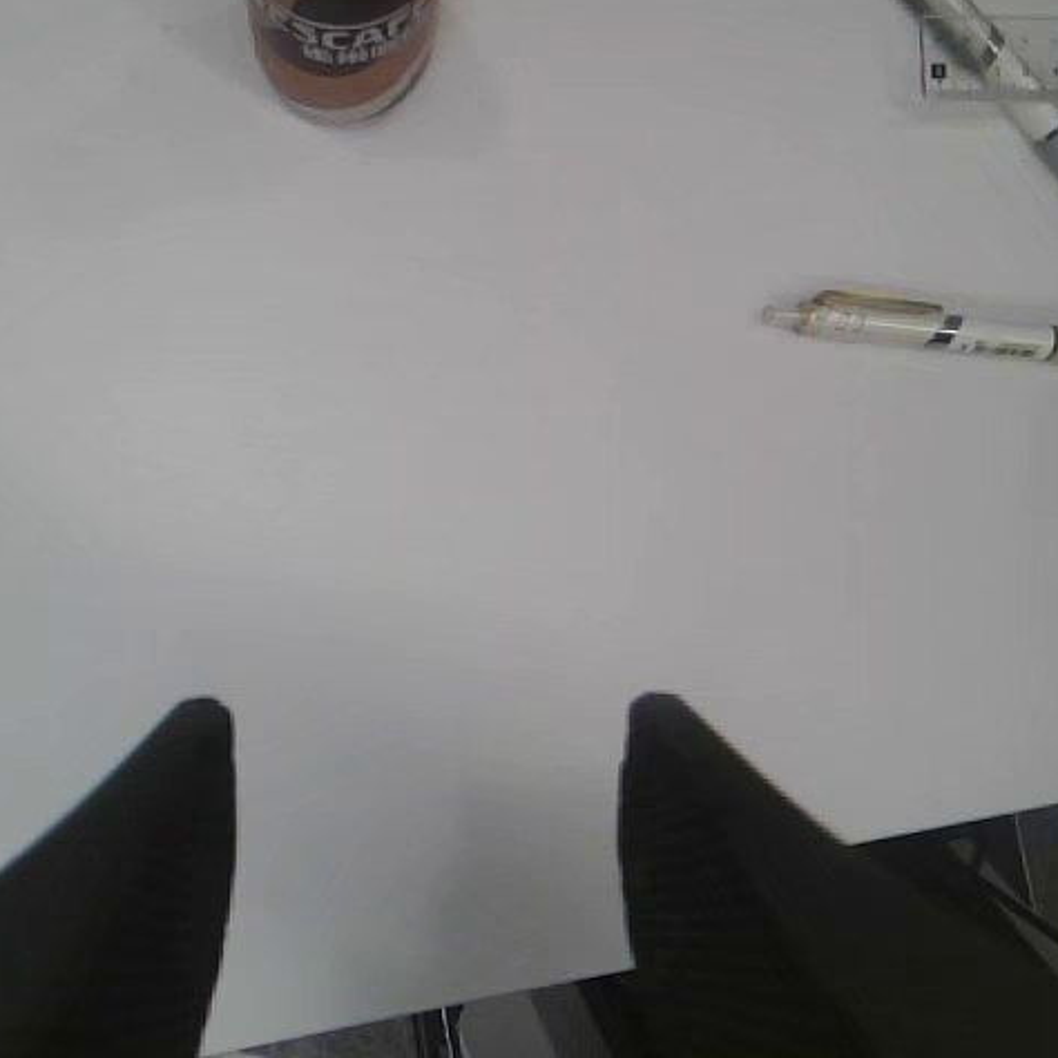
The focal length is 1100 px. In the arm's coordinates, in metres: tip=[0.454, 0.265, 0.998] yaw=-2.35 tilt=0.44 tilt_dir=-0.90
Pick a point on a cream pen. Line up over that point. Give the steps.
Cream pen: at (943, 333)
Spot straight below the gripper: (375, 636)
Offset right in the image ≈ 0.184 m
Offset up in the image ≈ 0.100 m
Image right, in the arm's axes = (cos(yaw), sin(yaw)) = (cos(-2.35), sin(-2.35)) = (-0.703, -0.711)
Image up, in the arm's axes = (-sin(yaw), cos(yaw)) = (0.711, -0.703)
Move = offset right × image right + offset up × image up = 0.184 × (-0.703, -0.711) + 0.100 × (0.711, -0.703) = (-0.058, -0.201) m
Target = tip + move = (0.454, 0.265) + (-0.058, -0.201) = (0.396, 0.064) m
Length of the move = √((-0.058)² + (-0.201)²) = 0.209 m
Lined up to begin with (within 0.02 m)? 0.209 ≥ 0.02, so no
